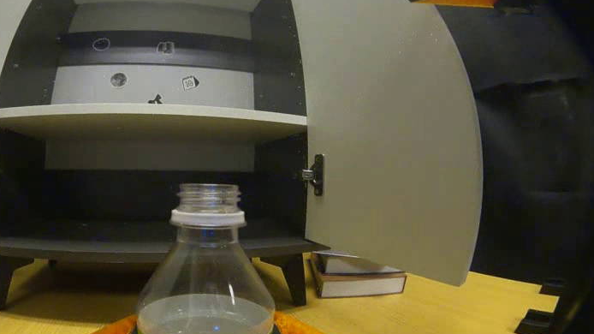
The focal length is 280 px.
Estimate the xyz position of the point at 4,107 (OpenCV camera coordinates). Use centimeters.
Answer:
(-39.0, -11.8, 21.4)

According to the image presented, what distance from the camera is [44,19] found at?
11.03 inches

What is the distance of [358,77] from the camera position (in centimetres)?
32.9

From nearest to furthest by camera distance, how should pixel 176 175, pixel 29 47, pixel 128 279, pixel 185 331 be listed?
pixel 185 331, pixel 29 47, pixel 128 279, pixel 176 175

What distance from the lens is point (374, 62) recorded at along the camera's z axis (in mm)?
301

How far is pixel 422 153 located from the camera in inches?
9.94

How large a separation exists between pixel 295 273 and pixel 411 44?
0.386 metres

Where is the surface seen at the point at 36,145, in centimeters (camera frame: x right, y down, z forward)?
(-48.0, -6.6, 35.1)

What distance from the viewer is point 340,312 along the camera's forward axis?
39.2cm

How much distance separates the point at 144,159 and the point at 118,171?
6.4cm

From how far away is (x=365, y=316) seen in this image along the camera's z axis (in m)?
0.377

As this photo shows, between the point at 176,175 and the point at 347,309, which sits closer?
the point at 347,309

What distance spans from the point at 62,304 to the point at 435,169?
53.1 centimetres

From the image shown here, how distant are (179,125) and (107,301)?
0.348 metres

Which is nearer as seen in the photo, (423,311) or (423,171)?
(423,171)

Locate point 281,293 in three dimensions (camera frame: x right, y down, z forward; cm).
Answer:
(-1.6, 25.3, 45.0)

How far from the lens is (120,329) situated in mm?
89

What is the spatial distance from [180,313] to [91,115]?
1.028ft

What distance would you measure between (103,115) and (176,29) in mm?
451

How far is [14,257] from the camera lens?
198 millimetres

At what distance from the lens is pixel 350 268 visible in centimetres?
46.8

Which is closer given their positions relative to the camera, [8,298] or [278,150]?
[8,298]

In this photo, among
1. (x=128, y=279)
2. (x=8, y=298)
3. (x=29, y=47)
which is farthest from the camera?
(x=128, y=279)
